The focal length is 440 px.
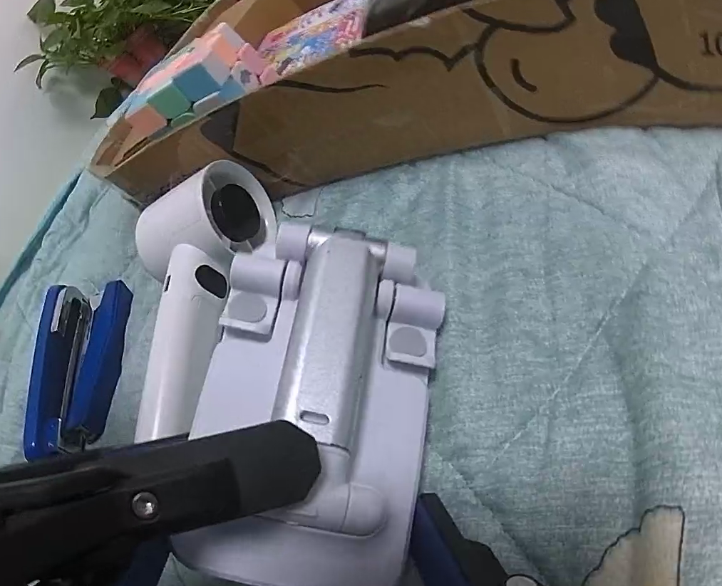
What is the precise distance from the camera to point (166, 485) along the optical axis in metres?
0.07

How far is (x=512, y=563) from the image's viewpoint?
0.09m

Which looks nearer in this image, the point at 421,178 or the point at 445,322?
the point at 445,322

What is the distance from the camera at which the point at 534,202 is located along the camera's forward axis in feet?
0.52

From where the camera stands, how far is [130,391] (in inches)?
8.68

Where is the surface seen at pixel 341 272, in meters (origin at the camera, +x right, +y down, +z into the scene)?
(-0.006, -0.006, 0.129)

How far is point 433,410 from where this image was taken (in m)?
0.13

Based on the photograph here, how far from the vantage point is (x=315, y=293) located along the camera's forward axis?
125mm

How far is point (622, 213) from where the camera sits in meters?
0.14

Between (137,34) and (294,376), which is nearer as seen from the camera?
(294,376)

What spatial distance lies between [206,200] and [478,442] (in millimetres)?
157

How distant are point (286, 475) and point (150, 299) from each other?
0.702 feet

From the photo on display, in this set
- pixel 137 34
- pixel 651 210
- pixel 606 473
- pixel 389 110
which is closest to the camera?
pixel 606 473

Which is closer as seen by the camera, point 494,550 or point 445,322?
point 494,550

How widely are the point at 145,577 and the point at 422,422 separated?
85mm

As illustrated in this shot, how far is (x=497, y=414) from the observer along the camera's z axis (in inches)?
4.81

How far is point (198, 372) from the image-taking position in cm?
18.7

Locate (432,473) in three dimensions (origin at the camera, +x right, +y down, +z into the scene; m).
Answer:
(0.022, 0.052, 0.120)

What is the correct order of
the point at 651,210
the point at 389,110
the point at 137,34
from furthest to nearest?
the point at 137,34
the point at 389,110
the point at 651,210

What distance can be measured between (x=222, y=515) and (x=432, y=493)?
59mm

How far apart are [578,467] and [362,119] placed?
0.16 m

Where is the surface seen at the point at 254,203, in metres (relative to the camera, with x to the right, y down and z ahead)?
(-0.054, -0.049, 0.224)

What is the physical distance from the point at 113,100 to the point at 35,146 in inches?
10.20
